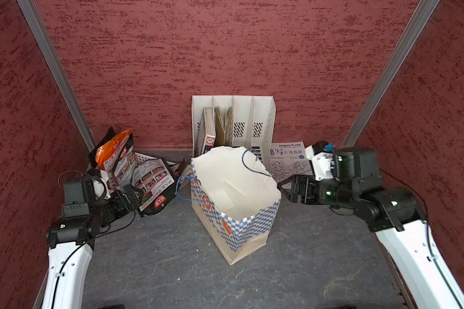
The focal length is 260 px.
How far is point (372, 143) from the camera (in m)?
1.072
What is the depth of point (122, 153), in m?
0.936
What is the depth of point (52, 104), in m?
0.953
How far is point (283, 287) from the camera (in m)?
0.848
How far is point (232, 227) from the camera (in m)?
0.711
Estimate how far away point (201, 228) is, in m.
0.970
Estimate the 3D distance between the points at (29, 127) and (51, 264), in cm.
55.3
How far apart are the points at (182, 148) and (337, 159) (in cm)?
84.3
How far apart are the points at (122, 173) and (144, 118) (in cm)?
28.6
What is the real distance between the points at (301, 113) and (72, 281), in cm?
103.0
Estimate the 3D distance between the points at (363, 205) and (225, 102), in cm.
72.4
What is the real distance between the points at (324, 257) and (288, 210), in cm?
21.1
